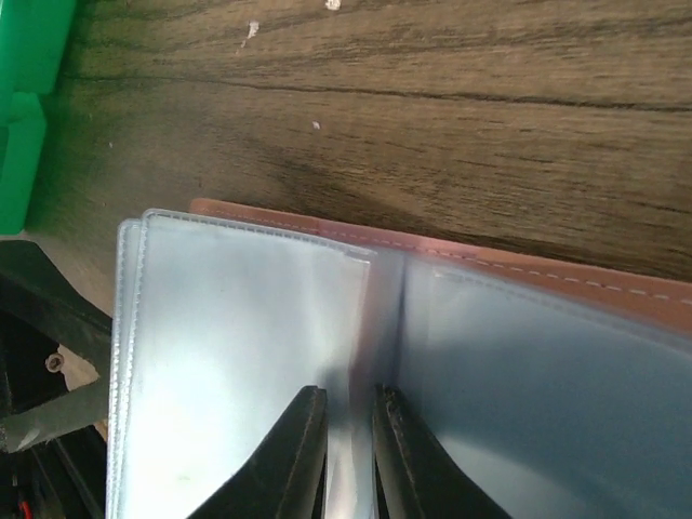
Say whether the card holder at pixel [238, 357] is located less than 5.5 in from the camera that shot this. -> Yes.
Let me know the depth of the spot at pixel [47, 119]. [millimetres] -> 258 mm.
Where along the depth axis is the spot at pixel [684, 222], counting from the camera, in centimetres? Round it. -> 6 cm.
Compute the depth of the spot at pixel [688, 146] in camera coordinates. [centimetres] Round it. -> 6 cm.
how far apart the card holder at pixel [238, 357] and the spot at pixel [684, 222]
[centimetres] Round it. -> 10 cm.
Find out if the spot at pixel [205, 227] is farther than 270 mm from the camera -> No.
